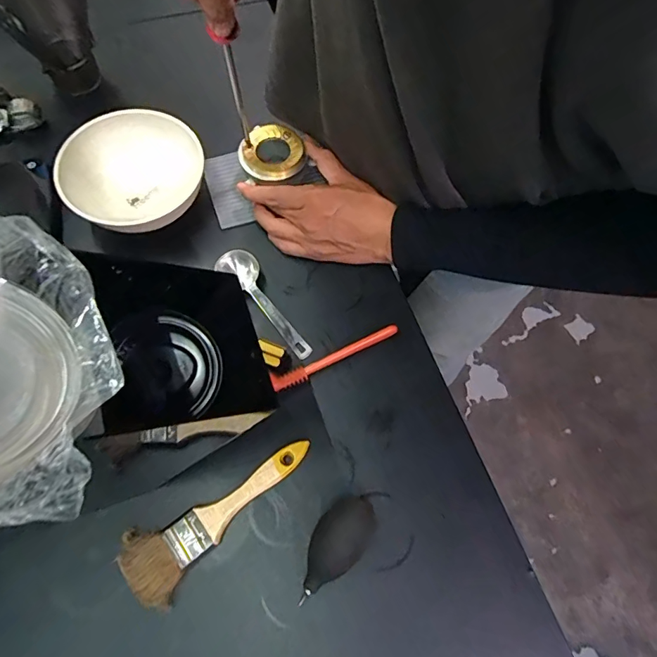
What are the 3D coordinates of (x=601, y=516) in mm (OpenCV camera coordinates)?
(804, 555, 1315)

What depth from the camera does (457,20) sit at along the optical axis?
0.204m

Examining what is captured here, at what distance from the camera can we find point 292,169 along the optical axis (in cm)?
46.7

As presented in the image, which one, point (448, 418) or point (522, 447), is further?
point (522, 447)

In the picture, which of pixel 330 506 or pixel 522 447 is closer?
pixel 330 506

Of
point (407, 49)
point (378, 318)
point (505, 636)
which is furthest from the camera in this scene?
point (378, 318)

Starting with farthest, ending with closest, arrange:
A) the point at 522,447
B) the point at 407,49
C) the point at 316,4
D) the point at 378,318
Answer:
the point at 522,447 > the point at 378,318 > the point at 316,4 > the point at 407,49

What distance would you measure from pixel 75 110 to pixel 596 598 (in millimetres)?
1632

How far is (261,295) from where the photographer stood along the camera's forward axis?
0.452 meters

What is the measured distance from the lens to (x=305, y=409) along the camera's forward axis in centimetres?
41.8

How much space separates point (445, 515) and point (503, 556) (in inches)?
2.23

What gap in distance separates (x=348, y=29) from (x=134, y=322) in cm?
23.4

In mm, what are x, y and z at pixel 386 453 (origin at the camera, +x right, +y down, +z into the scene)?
(53, 114, 408)

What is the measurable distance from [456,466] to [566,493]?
115.0 cm

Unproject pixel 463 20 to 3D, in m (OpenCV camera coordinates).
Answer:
(0.061, -0.140, 0.203)

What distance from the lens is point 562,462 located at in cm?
134.8

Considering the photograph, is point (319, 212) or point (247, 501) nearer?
point (247, 501)

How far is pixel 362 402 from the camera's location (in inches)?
16.68

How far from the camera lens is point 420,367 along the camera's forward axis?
0.437 m

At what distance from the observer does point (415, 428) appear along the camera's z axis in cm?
41.5

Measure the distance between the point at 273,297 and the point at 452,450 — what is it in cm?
22.9

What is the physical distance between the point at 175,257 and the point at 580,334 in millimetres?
1435

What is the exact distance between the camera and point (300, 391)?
1.385ft
